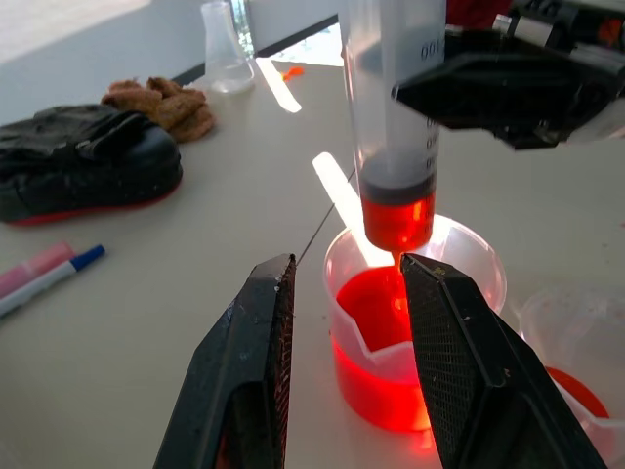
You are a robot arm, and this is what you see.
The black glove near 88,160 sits 40.1 cm from the camera.
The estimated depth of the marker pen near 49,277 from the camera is 35.3 cm.
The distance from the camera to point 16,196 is 40.0 cm.
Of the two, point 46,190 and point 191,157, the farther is point 191,157.
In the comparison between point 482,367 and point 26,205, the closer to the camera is point 482,367.
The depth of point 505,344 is 6.4 cm.
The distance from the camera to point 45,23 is 66.5 cm.
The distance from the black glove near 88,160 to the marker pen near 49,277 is 12.7 cm.
